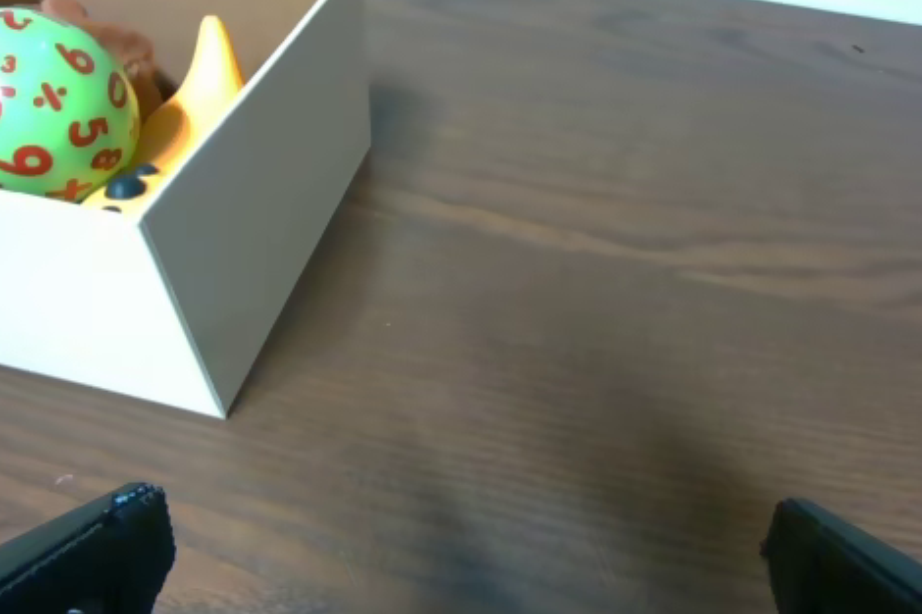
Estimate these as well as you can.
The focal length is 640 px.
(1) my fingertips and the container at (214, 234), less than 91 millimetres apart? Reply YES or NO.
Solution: NO.
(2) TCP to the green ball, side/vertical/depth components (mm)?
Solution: left 136; up 48; forward 131
